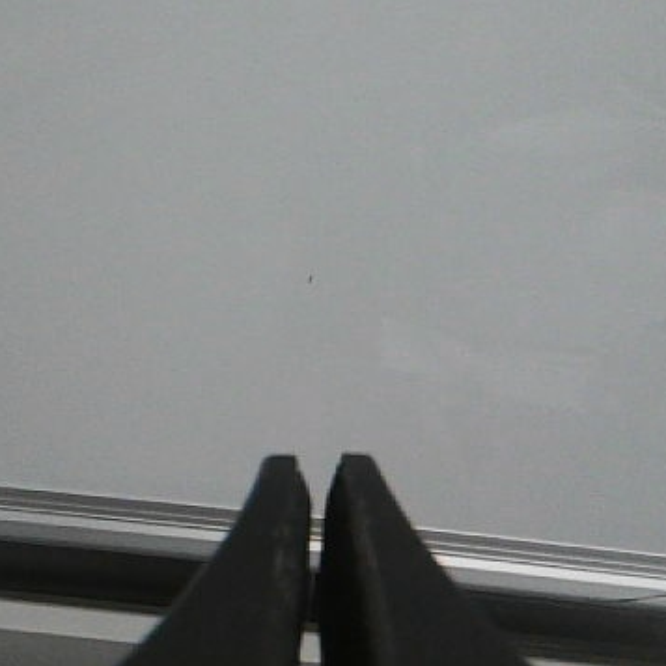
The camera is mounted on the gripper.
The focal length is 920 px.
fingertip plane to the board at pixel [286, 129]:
17 cm
